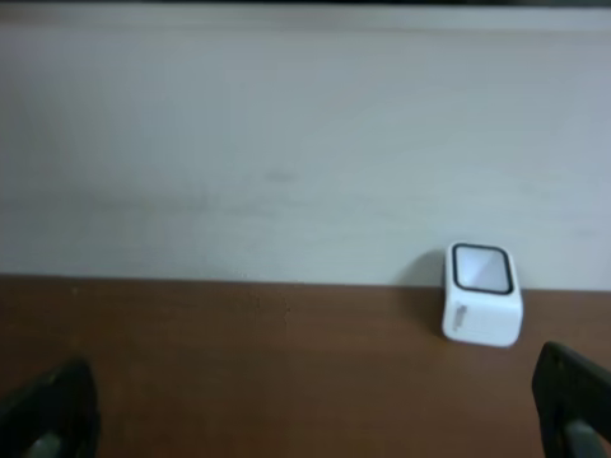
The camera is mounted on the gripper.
Answer this for the image: the spot at (129, 232) closer to the camera than the spot at (27, 51)? Answer: no
Between the spot at (233, 62) and the spot at (572, 224), which is further from where the shot was taken? Answer: the spot at (572, 224)
Tell me the distance from the viewpoint to the spot at (148, 308). Roughly is fine. Answer: 58 cm
Out of the spot at (554, 140) and the spot at (555, 433), which is closer in? Answer: the spot at (555, 433)
Estimate the distance that separates the spot at (572, 224) and the spot at (129, 232). Roughly is fine. Answer: 66 cm
